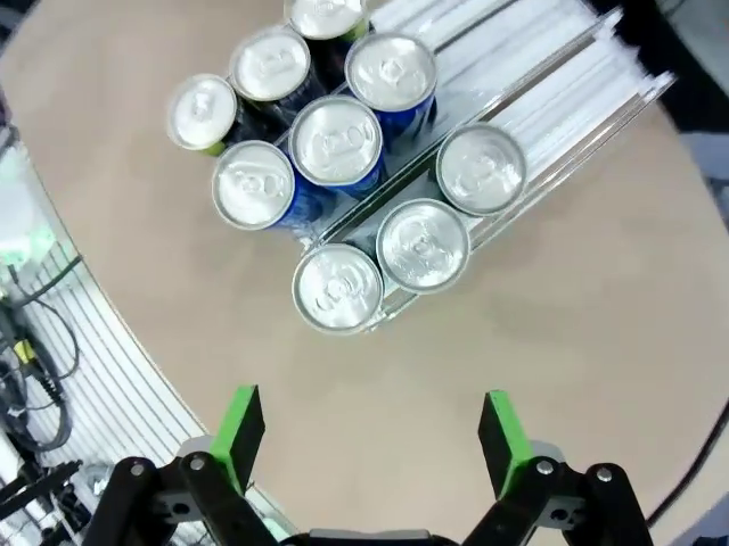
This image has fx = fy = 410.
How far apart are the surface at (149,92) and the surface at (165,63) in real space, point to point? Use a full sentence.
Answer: The surface at (149,92) and the surface at (165,63) sit about 3.6 centimeters from each other.
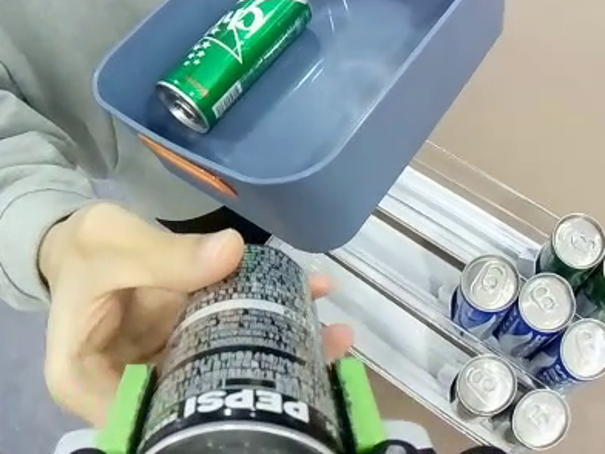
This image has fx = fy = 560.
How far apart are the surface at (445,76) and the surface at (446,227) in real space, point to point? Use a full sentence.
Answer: The surface at (445,76) and the surface at (446,227) sit about 30.2 centimeters from each other.
